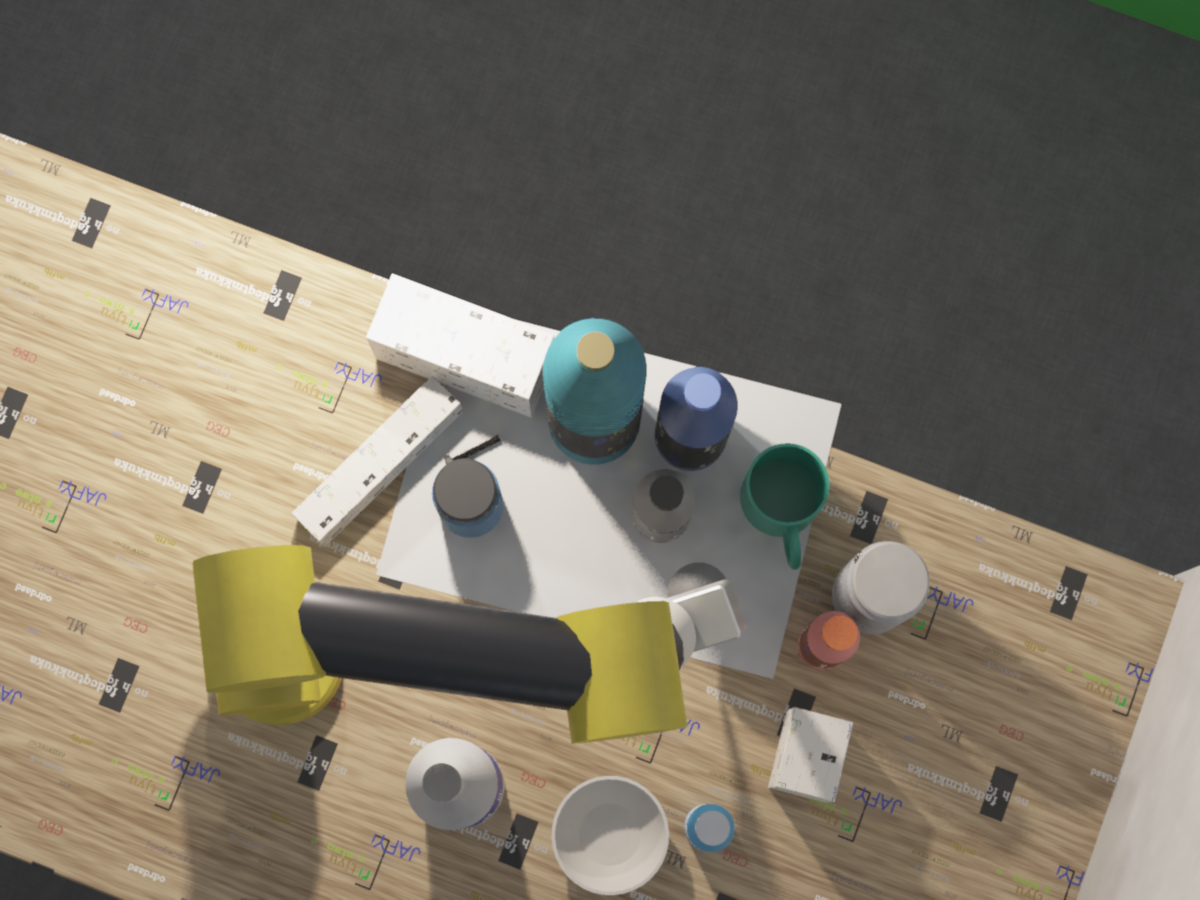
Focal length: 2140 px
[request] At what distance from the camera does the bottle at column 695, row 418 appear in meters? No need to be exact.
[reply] roughly 1.8 metres
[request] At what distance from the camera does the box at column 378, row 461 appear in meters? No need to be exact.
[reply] roughly 2.0 metres
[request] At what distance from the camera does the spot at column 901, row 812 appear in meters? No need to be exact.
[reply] roughly 2.0 metres
